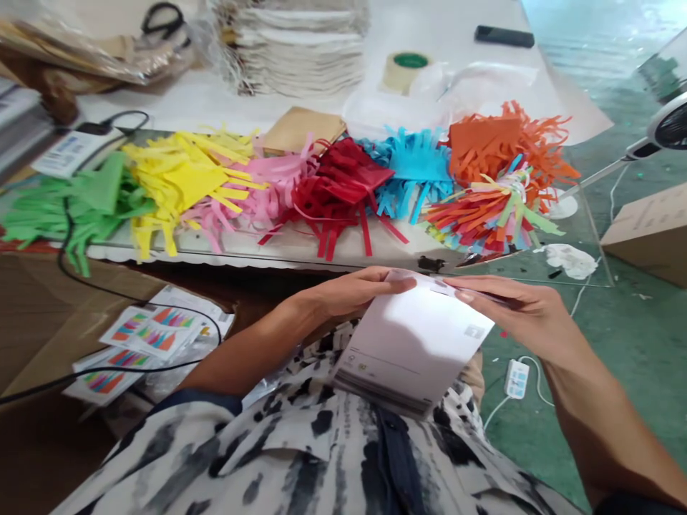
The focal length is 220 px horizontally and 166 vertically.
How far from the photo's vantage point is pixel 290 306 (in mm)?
285

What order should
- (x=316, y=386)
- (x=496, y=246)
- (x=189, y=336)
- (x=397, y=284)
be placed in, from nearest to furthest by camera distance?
(x=397, y=284) → (x=496, y=246) → (x=316, y=386) → (x=189, y=336)

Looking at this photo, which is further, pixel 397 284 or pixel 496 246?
pixel 496 246

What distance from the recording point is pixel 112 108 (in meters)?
0.467

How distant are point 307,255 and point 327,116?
1.302 ft

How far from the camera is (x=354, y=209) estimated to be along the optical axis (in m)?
0.374

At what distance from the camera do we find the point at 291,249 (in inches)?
14.73

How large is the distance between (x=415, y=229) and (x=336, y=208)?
14.2 cm

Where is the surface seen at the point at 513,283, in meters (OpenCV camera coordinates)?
(0.178, 0.036, 0.220)

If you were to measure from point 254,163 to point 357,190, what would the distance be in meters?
0.203

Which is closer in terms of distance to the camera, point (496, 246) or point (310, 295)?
point (310, 295)

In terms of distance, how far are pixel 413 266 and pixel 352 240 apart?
113 mm

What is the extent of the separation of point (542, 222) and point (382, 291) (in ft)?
0.952

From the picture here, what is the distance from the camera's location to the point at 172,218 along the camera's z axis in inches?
15.08

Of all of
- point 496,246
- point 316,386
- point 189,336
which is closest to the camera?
point 496,246

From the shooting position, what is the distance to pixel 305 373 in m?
0.440

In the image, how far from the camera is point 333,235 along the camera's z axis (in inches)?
14.17

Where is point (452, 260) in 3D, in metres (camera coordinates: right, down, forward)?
(0.179, 0.006, 0.353)

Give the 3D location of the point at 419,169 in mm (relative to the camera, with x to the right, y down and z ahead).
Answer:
(134, -204, 383)

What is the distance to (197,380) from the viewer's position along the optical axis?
27.9 cm

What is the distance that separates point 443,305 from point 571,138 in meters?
0.539

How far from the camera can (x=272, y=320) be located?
0.285 metres

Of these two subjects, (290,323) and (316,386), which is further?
(316,386)
